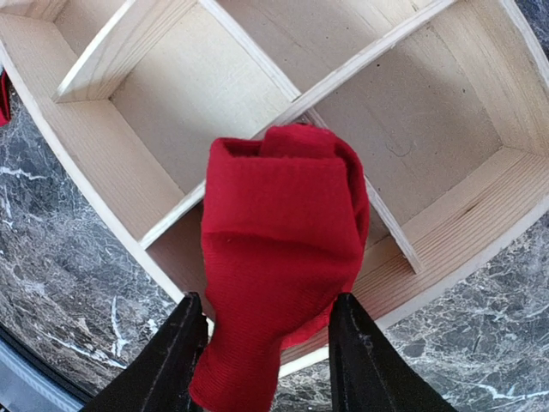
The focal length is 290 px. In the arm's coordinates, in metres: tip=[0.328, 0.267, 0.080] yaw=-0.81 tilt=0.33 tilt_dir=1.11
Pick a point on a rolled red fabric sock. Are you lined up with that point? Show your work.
Rolled red fabric sock: at (283, 215)
Going straight down, the gripper lands at: (269, 311)
Gap right in the image ≈ 0.004 m
Gap up in the image ≈ 0.028 m
Image right, in the arm's axes = (cos(yaw), sin(yaw)) = (cos(-0.81), sin(-0.81)) = (0.689, -0.724)
Image up, in the arm's axes = (-sin(yaw), cos(yaw)) = (0.724, 0.689)
Move = gap right * image right + gap up * image up = 0.004 * (0.689, -0.724) + 0.028 * (0.724, 0.689) = (0.023, 0.016) m
New position = tip + move = (0.328, 0.267) + (0.023, 0.016) = (0.351, 0.283) m
Length of the move = sqrt(0.023^2 + 0.016^2) = 0.028 m
Lined up (within 0.02 m)? 0.028 >= 0.02, so no
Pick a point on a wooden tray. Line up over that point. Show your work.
Wooden tray: at (429, 129)
Going straight down, the gripper lands at: (269, 311)
Gap right in the image ≈ 0.067 m
Gap up in the image ≈ 0.051 m
Image right, in the arm's axes = (cos(yaw), sin(yaw)) = (cos(-0.81), sin(-0.81)) = (0.689, -0.724)
Image up, in the arm's axes = (-sin(yaw), cos(yaw)) = (0.724, 0.689)
Move = gap right * image right + gap up * image up = 0.067 * (0.689, -0.724) + 0.051 * (0.724, 0.689) = (0.083, -0.013) m
New position = tip + move = (0.328, 0.267) + (0.083, -0.013) = (0.411, 0.254) m
Length of the move = sqrt(0.083^2 + (-0.013)^2) = 0.084 m
Lined up to begin with (within 0.02 m)? 0.084 >= 0.02, so no
